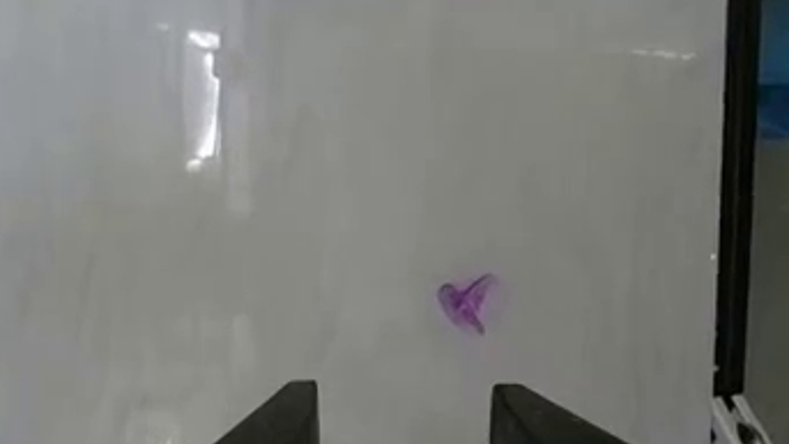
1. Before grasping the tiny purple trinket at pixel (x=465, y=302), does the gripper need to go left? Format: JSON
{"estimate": false}
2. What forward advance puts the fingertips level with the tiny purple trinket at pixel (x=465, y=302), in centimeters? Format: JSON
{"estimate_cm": 16.3}
